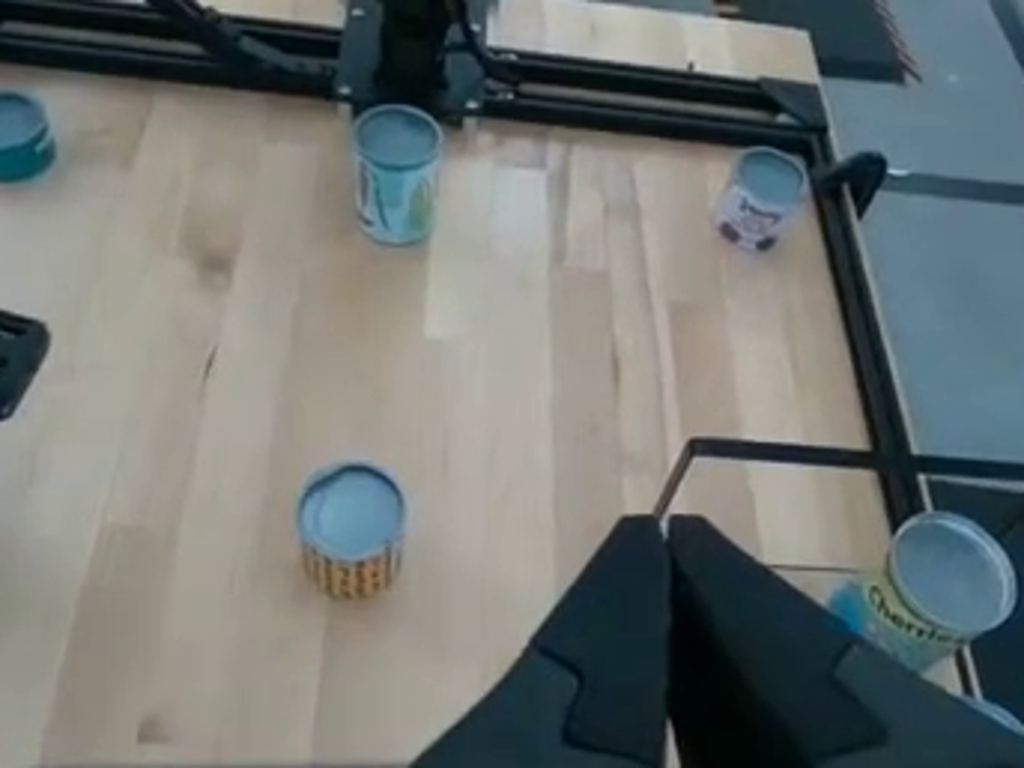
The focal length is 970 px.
The real-world width of the smaller can at 356,497 is close to 5.8 cm.
